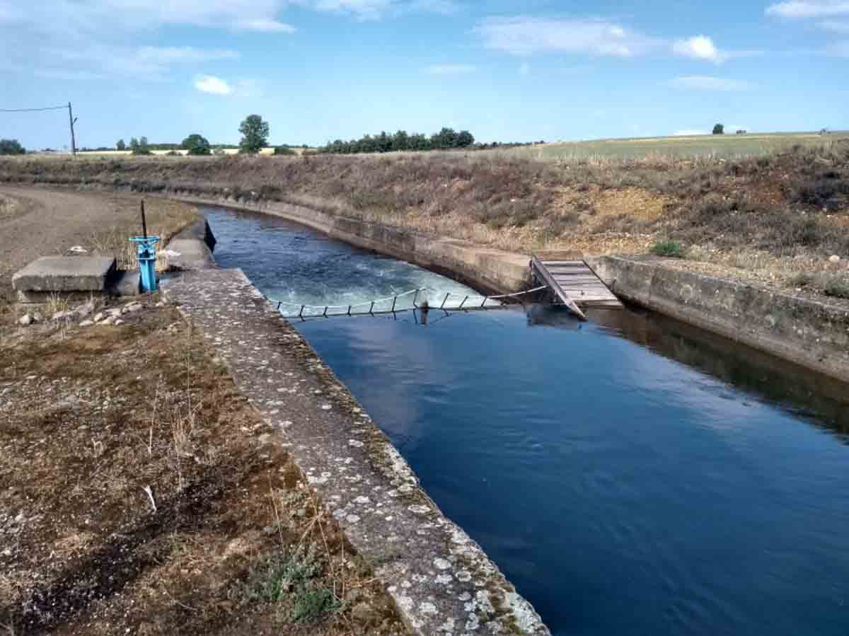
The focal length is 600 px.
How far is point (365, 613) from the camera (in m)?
2.904
